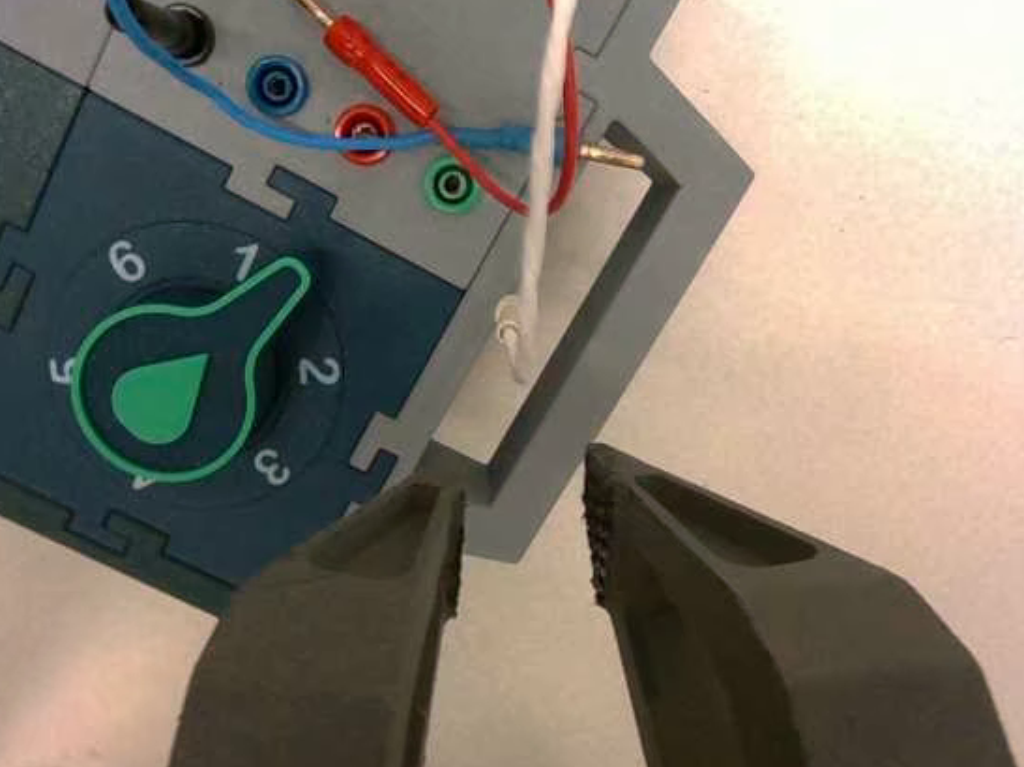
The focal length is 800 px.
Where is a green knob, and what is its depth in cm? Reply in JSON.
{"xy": [182, 390], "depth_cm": 17.6}
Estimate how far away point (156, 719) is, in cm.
32.0
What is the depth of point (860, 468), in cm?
29.7
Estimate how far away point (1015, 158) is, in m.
0.271
